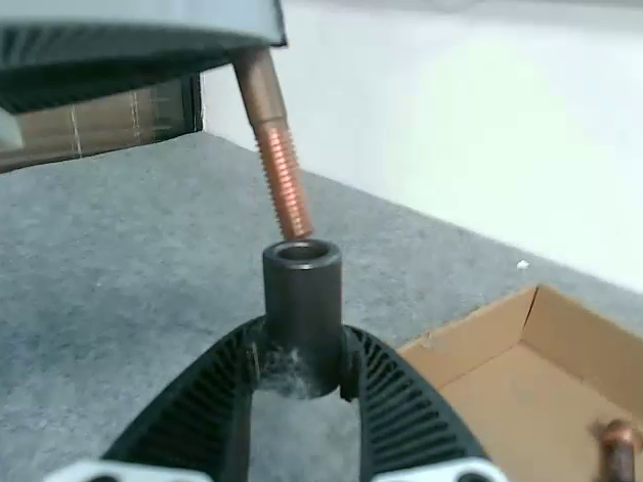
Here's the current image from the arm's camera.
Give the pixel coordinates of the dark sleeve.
(301, 305)
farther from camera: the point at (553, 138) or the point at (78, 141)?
point at (78, 141)
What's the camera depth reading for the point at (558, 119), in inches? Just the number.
16.0
